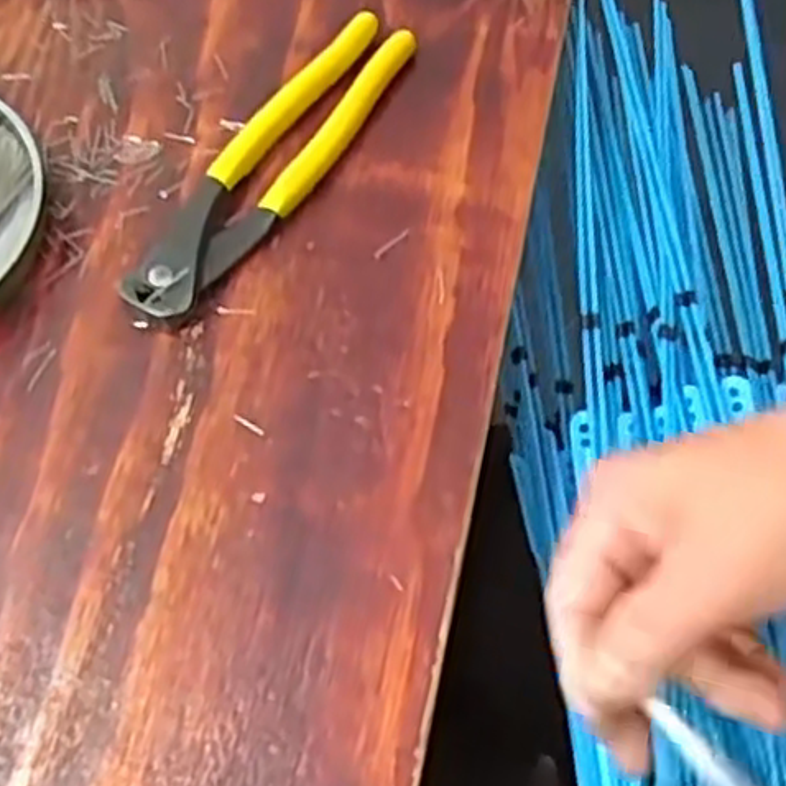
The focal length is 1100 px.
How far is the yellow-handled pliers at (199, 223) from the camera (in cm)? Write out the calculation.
Edges: (399, 29), (139, 312)
Actual span parallel to the image plane ≈ 15.2 cm
Span in pixels = √((399 − 139)² + (312 − 29)²) = 384 px
Distance = focal length × actual span / span in pixels = 1100 × 15.2 / 384 = 43.5 cm
